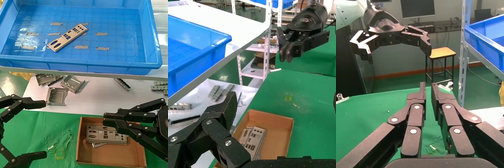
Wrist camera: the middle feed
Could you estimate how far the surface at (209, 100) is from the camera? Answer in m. 0.934
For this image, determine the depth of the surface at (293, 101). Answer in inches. 27.9
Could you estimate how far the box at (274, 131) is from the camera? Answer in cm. 56.6
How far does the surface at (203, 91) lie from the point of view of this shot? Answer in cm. 101.8
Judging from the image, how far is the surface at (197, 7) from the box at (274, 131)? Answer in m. 0.777
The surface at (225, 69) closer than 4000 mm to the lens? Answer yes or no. yes
